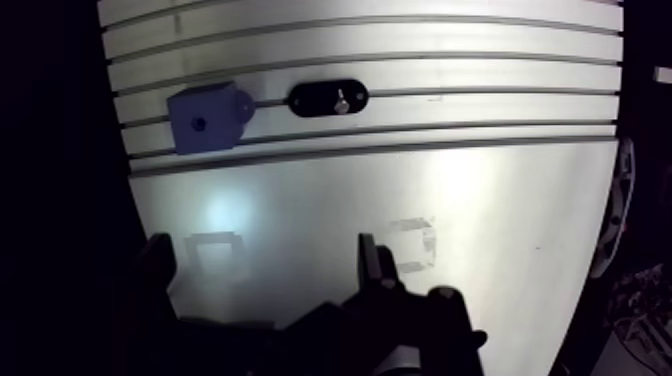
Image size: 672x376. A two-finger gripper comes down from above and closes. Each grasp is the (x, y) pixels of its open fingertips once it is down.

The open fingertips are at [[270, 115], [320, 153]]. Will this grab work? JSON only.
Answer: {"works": false, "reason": "misses"}

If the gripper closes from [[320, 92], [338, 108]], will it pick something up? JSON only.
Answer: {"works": false, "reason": "finger_hits_object"}

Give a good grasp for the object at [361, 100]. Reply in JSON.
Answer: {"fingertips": [[304, 78], [353, 122]]}

